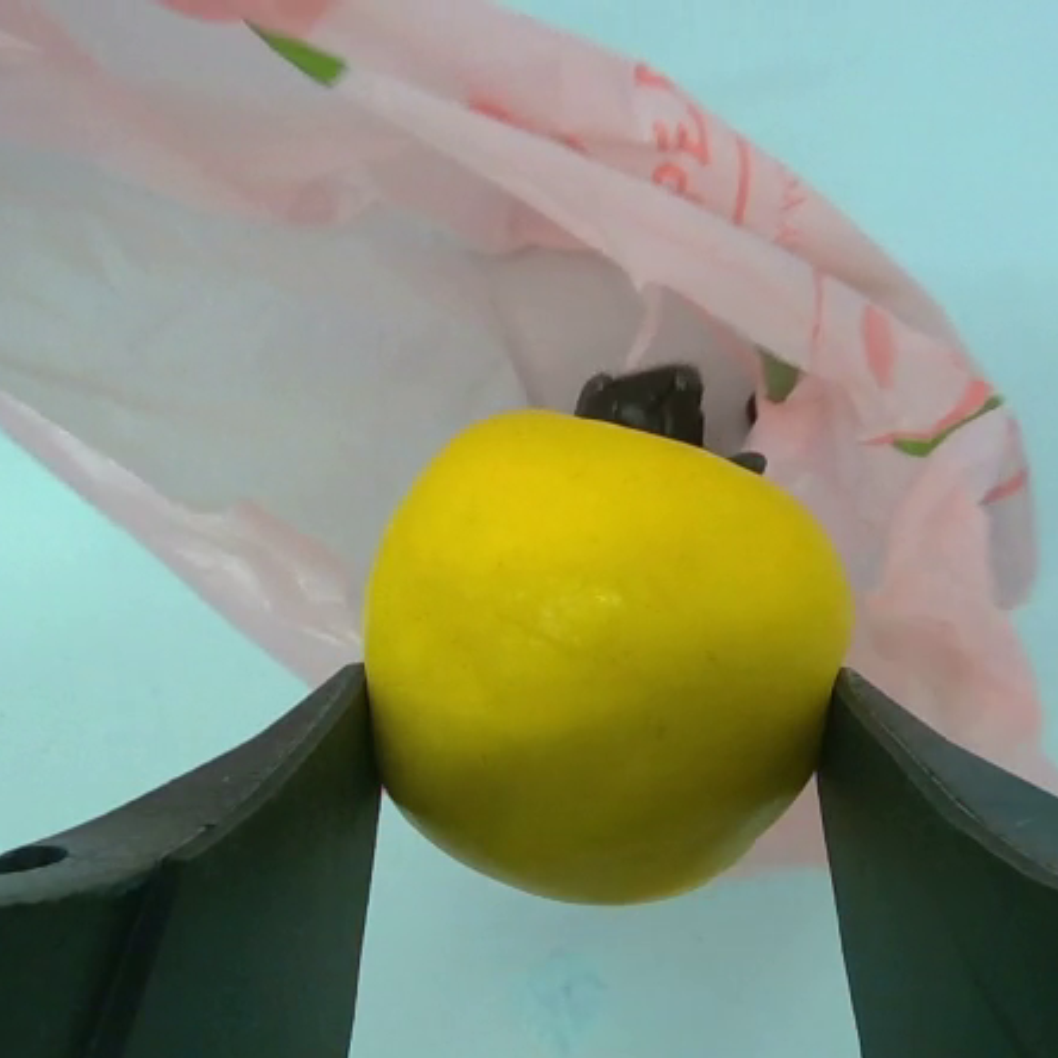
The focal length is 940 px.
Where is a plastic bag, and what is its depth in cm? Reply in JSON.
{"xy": [229, 284], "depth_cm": 43.5}
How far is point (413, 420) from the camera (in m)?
0.428
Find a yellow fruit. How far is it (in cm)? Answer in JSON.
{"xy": [611, 618], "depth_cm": 13.0}
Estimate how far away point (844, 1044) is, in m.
0.374
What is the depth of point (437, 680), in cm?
13.6
